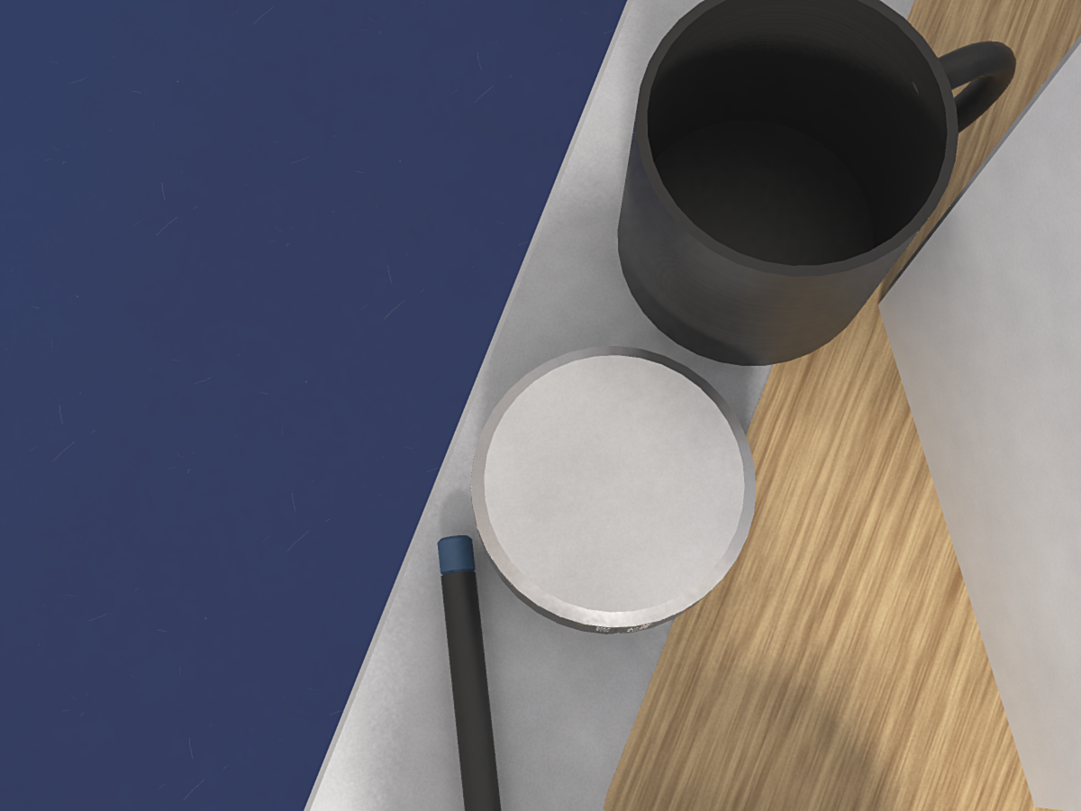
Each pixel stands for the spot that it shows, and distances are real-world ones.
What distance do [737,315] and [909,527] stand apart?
96 millimetres

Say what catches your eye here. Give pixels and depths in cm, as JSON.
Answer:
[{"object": "can", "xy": [613, 489], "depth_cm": 44.1}]

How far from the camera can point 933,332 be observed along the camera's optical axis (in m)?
0.44

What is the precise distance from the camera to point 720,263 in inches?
15.75

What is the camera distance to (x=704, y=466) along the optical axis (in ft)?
1.45

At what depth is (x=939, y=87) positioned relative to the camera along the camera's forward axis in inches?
15.97

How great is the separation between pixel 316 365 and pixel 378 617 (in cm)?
25.0

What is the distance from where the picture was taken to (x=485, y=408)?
1.584 ft

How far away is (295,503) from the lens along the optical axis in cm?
141.0

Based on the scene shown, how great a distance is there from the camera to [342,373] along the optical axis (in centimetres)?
143.8

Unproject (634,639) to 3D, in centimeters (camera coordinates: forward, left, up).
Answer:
(46.6, -2.9, -7.3)

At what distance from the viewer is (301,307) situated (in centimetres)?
145.2

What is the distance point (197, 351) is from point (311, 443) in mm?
144

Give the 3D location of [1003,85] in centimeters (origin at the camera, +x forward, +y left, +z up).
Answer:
(44.4, -13.7, 9.5)

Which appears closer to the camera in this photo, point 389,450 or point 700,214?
point 700,214

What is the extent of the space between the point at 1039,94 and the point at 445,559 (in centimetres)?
22.2

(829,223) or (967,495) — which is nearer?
(967,495)
